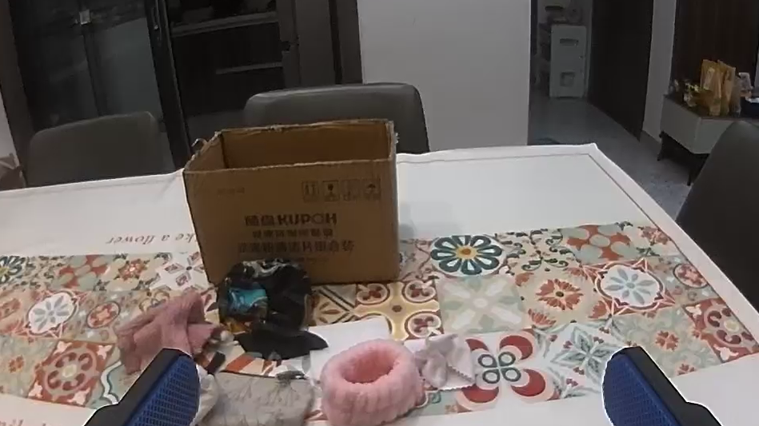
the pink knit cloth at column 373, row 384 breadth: 8 cm
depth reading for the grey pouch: 38 cm
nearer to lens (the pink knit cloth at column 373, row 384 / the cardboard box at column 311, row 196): the pink knit cloth
